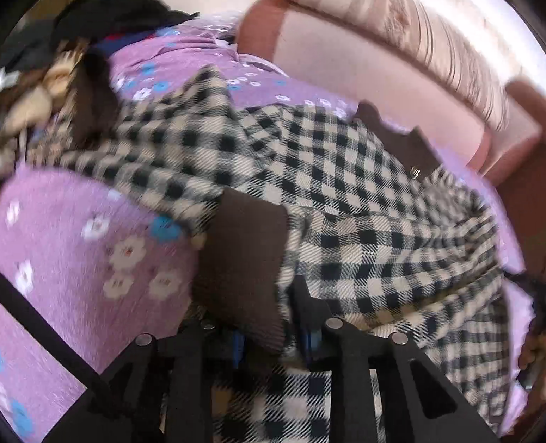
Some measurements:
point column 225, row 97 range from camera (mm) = 140
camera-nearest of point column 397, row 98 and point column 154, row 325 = point column 154, row 325
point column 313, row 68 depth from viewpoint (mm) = 374
